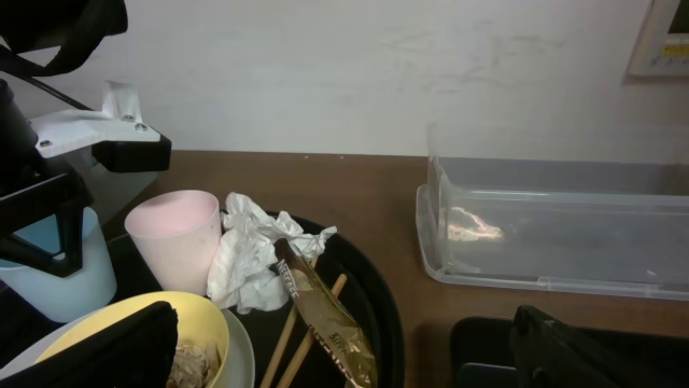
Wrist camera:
Prompt: When the gold-brown wrapper is spotted after the pink cup during a straight side-to-side glance across the photo, toward which side, right or left, is the glance moving?
Response: right

Prompt: What sign is the pink cup's horizontal offset from centre if leftward counts as positive, negative or positive?
Response: positive

